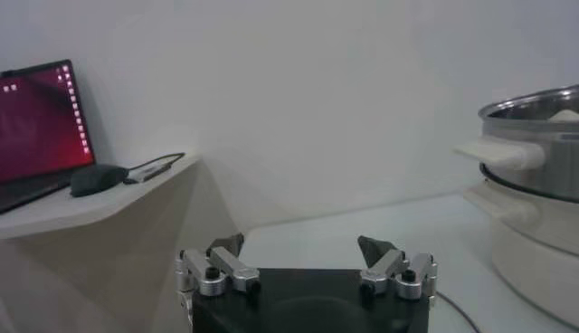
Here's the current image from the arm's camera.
Question: Find the depth of the point at (545, 82). (Unit: m)
Answer: I'd estimate 0.571 m.

Question: From where this photo was taken, how far away is the point at (152, 287) (m)?
Answer: Looks like 0.785 m.

Question: Estimate how far from the lens the point at (436, 99) is. (Unit: m)
Answer: Estimated at 0.593 m.

Question: Depth reading at the point at (111, 124) (m)?
Answer: The point at (111, 124) sits about 0.663 m away.

